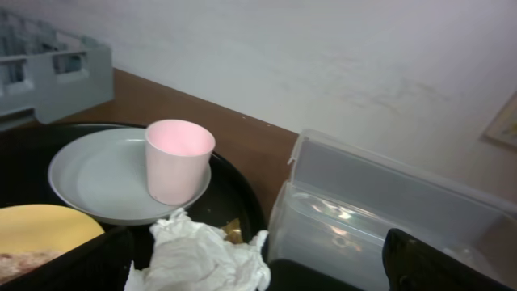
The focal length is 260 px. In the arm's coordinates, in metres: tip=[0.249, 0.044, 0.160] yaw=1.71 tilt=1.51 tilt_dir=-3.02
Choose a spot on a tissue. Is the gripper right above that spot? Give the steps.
Tissue: at (199, 263)
Going straight down, the gripper lands: below the image
Gap right in the image ≈ -0.015 m
Gap up in the image ≈ 0.082 m
Image right, in the arm's axes = (cos(yaw), sin(yaw)) = (cos(1.71), sin(1.71)) = (-0.139, 0.990)
Image up, in the arm's axes = (-sin(yaw), cos(yaw)) = (-0.990, -0.139)
Move = gap right · image right + gap up · image up = -0.015 · (-0.139, 0.990) + 0.082 · (-0.990, -0.139) = (-0.079, -0.026) m
Target = tip + move = (0.249, 0.044) + (-0.079, -0.026) = (0.170, 0.018) m
Distance to move = √((-0.079)² + (-0.026)²) = 0.083 m
Lined up (within 0.02 m)? 0.083 ≥ 0.02, so no
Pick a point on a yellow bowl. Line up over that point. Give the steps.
Yellow bowl: at (40, 226)
Going straight down, the gripper lands: below the image
Gap right in the image ≈ -0.153 m
Gap up in the image ≈ 0.092 m
Image right, in the arm's axes = (cos(yaw), sin(yaw)) = (cos(1.71), sin(1.71)) = (-0.139, 0.990)
Image up, in the arm's axes = (-sin(yaw), cos(yaw)) = (-0.990, -0.139)
Move = gap right · image right + gap up · image up = -0.153 · (-0.139, 0.990) + 0.092 · (-0.990, -0.139) = (-0.070, -0.164) m
Target = tip + move = (0.249, 0.044) + (-0.070, -0.164) = (0.179, -0.120) m
Distance to move = √((-0.070)² + (-0.164)²) = 0.178 m
Lined up already (within 0.02 m)? 0.178 ≥ 0.02, so no
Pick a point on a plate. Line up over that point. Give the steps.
Plate: at (98, 179)
Going straight down, the gripper lands: below the image
Gap right in the image ≈ -0.162 m
Gap up in the image ≈ 0.198 m
Image right, in the arm's axes = (cos(yaw), sin(yaw)) = (cos(1.71), sin(1.71)) = (-0.139, 0.990)
Image up, in the arm's axes = (-sin(yaw), cos(yaw)) = (-0.990, -0.139)
Move = gap right · image right + gap up · image up = -0.162 · (-0.139, 0.990) + 0.198 · (-0.990, -0.139) = (-0.174, -0.188) m
Target = tip + move = (0.249, 0.044) + (-0.174, -0.188) = (0.075, -0.144) m
Distance to move = √((-0.174)² + (-0.188)²) = 0.256 m
Lined up already (within 0.02 m)? 0.256 ≥ 0.02, so no
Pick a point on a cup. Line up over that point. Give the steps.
Cup: at (180, 142)
Going straight down, the gripper lands: below the image
Gap right in the image ≈ -0.072 m
Gap up in the image ≈ 0.220 m
Image right, in the arm's axes = (cos(yaw), sin(yaw)) = (cos(1.71), sin(1.71)) = (-0.139, 0.990)
Image up, in the arm's axes = (-sin(yaw), cos(yaw)) = (-0.990, -0.139)
Move = gap right · image right + gap up · image up = -0.072 · (-0.139, 0.990) + 0.220 · (-0.990, -0.139) = (-0.208, -0.102) m
Target = tip + move = (0.249, 0.044) + (-0.208, -0.102) = (0.041, -0.058) m
Distance to move = √((-0.208)² + (-0.102)²) = 0.232 m
Lined up already (within 0.02 m)? 0.232 ≥ 0.02, so no
